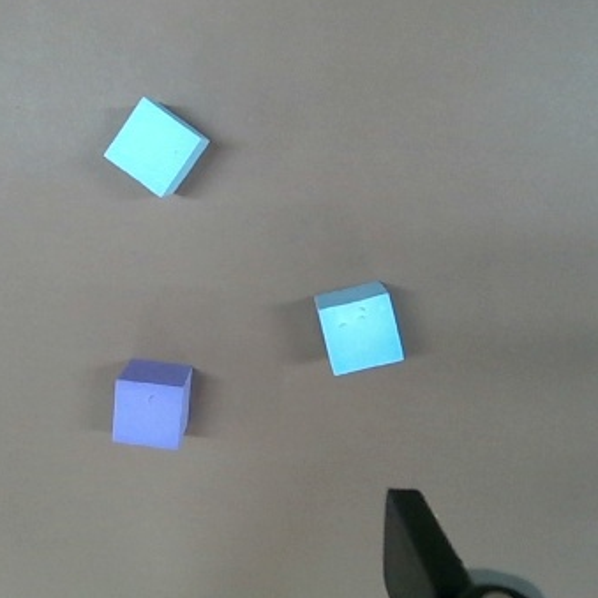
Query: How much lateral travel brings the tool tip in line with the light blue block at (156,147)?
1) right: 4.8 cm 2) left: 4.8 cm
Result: 2) left: 4.8 cm
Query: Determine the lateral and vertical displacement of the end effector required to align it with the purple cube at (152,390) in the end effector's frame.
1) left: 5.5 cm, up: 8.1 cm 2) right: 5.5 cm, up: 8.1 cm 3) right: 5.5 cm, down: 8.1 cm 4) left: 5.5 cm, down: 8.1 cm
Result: 4) left: 5.5 cm, down: 8.1 cm
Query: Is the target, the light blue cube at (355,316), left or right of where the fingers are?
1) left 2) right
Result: 2) right
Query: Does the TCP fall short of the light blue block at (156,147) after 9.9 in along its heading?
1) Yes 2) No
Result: 1) Yes
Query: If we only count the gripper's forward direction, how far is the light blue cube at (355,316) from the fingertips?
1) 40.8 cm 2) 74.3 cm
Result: 1) 40.8 cm
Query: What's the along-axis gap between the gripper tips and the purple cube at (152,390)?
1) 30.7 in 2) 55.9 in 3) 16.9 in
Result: 3) 16.9 in
